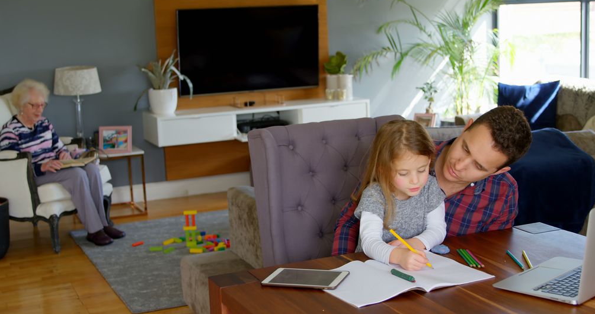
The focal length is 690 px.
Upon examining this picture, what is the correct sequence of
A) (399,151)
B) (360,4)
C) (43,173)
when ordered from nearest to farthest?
(399,151), (43,173), (360,4)

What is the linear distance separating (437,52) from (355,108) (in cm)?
112

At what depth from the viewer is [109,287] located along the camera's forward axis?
3.78 metres

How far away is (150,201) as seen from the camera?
18.9ft

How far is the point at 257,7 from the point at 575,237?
436 centimetres

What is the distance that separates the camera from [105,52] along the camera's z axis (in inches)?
216

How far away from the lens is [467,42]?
649 cm

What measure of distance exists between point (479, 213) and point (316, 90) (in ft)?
14.2

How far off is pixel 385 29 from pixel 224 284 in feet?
17.1

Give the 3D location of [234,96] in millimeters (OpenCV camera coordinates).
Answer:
(-545, -530, 6033)

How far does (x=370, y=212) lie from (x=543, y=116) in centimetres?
412

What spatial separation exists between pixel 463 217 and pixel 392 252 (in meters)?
0.54

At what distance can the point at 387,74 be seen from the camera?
6.65m

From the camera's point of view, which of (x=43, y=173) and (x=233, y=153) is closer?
(x=43, y=173)

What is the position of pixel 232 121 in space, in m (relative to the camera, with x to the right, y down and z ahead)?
(-0.53, -0.29, 5.65)

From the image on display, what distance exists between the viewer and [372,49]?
6.51 metres

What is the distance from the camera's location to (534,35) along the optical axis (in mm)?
6778

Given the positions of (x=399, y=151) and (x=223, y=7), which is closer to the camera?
(x=399, y=151)

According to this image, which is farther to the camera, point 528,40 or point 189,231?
point 528,40

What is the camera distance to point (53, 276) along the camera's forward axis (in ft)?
13.1

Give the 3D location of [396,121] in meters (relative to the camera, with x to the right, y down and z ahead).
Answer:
(0.29, -0.11, 2.03)

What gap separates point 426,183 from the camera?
205 cm

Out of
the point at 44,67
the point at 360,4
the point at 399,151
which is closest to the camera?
the point at 399,151
